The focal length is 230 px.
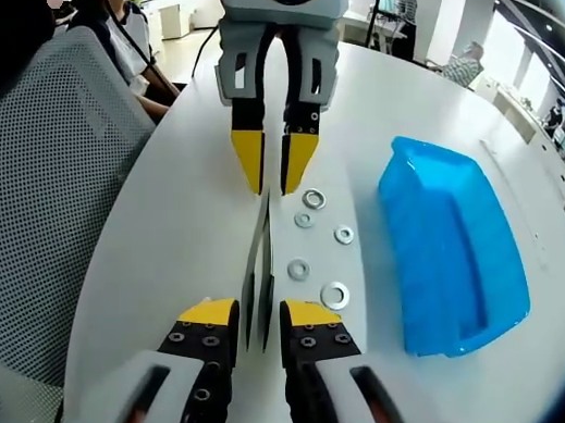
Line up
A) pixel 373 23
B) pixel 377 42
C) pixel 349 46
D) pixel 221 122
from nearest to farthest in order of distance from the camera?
pixel 221 122, pixel 349 46, pixel 373 23, pixel 377 42

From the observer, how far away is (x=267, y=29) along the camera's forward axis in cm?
12.1

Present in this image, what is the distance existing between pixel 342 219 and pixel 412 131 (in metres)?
0.213

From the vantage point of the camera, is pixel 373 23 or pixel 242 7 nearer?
pixel 242 7

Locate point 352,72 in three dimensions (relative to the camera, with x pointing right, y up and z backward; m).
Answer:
(0.148, 0.278, -0.390)

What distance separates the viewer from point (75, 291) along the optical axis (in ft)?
0.423

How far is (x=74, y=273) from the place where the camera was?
0.133 m

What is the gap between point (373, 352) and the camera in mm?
122

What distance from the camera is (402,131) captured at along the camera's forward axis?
10.90 inches

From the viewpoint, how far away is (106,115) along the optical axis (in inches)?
6.50

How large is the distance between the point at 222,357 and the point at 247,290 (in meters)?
0.079

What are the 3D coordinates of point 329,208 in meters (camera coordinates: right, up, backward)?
(0.038, 0.002, -0.184)

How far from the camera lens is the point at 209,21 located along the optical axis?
2.958 meters

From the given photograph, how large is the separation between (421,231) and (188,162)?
0.197 m

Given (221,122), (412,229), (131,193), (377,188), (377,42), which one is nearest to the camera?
(412,229)

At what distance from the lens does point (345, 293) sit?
0.145 metres

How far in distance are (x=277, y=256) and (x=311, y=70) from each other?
0.131m

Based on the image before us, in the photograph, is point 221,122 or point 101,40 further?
point 101,40

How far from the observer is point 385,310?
0.458 ft

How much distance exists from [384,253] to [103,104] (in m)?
0.292

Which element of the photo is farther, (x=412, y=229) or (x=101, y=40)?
(x=101, y=40)

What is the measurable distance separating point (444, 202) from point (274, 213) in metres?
0.184

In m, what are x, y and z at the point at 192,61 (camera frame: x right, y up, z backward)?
(-1.011, 1.728, -2.087)
